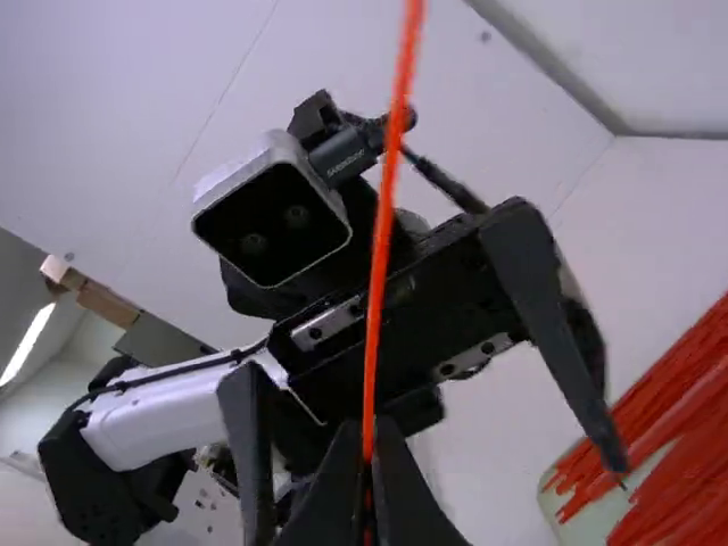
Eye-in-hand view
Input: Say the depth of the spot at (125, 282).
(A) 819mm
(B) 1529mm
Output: A
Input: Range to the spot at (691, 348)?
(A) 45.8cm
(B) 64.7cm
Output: A
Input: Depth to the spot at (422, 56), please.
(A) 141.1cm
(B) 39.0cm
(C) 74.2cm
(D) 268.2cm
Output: C
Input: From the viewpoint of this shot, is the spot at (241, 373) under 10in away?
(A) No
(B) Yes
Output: B
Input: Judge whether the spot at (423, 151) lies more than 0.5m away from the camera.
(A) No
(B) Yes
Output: B
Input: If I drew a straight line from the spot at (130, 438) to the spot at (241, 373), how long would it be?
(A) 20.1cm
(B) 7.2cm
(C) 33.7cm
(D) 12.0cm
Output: A
